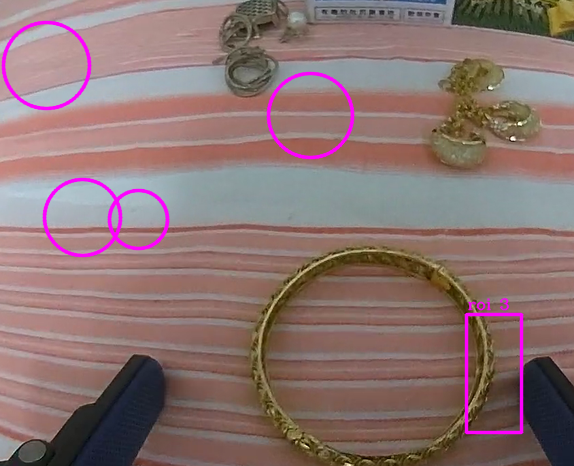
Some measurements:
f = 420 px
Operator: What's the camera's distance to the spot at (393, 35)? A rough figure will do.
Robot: Somewhere near 21 cm.
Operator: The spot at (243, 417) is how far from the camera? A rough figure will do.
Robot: 10 cm or so.
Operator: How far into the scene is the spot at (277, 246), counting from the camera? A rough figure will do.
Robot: I'd estimate 14 cm.
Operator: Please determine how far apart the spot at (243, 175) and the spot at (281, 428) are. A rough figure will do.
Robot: Looks like 9 cm.
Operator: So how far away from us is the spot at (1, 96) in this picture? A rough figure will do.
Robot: About 23 cm.
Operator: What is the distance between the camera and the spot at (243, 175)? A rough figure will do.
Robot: 16 cm or so.
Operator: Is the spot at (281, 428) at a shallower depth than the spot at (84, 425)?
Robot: no
